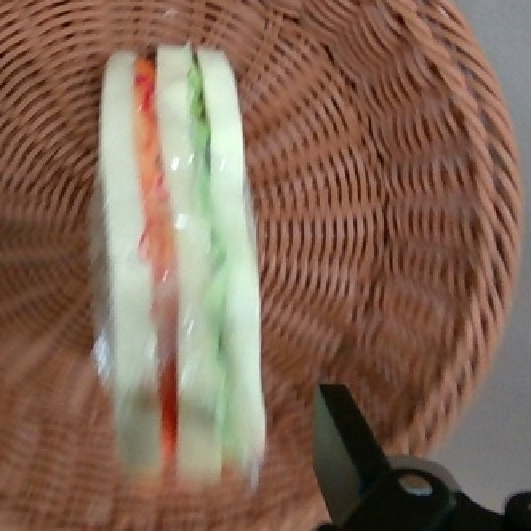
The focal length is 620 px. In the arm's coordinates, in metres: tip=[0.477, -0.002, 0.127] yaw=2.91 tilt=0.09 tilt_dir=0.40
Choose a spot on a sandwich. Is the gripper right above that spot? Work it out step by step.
Sandwich: at (176, 269)
Where the gripper would land: (149, 348)
Gap right in the picture ~ 0.008 m
Gap up in the picture ~ 0.022 m
Picture right, in the arm's axes = (cos(yaw), sin(yaw)) = (cos(2.91), sin(2.91)) = (-0.973, 0.230)
Picture up, in the arm's axes = (-sin(yaw), cos(yaw)) = (-0.230, -0.973)
Move = gap right * picture right + gap up * picture up = 0.008 * (-0.973, 0.230) + 0.022 * (-0.230, -0.973) = (-0.013, -0.020) m
Target = tip + move = (0.477, -0.002) + (-0.013, -0.020) = (0.464, -0.022) m
Length of the move = sqrt((-0.013)**2 + (-0.020)**2) = 0.024 m
Lined up (within 0.02 m)? 0.024 >= 0.02, so no
